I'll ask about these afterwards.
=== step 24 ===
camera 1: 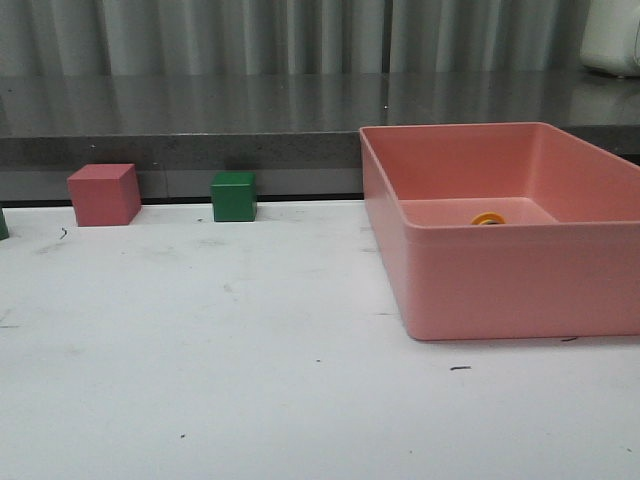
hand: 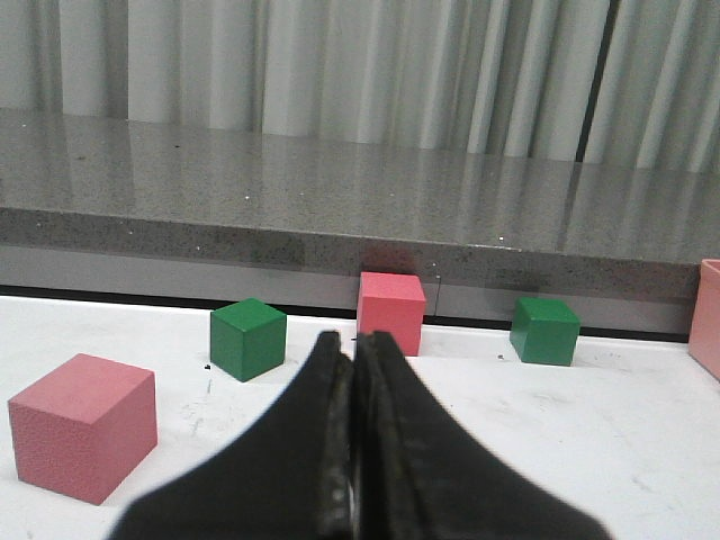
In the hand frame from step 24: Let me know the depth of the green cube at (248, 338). 18.0 inches
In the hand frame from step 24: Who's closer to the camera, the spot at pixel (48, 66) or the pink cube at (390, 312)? the pink cube at (390, 312)
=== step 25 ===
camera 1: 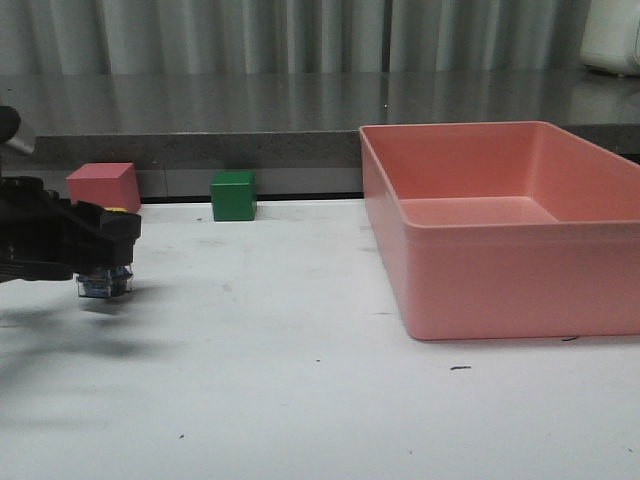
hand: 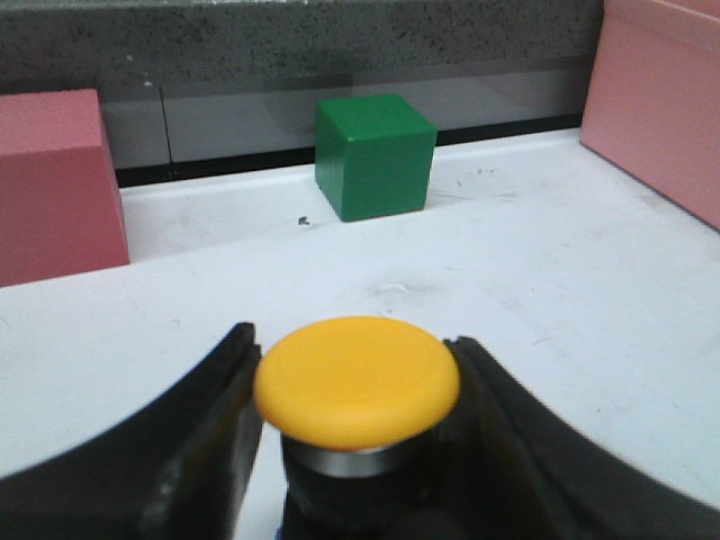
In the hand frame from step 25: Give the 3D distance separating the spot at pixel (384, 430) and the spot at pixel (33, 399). 5.9 inches
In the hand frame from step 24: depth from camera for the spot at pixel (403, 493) 2.6 inches
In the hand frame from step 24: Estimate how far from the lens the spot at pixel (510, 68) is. 45.5 inches
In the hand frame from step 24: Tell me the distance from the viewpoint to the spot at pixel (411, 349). 20.9 inches
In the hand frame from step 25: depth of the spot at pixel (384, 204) 11.4 inches
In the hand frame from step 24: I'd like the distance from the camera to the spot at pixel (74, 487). 13.2 inches
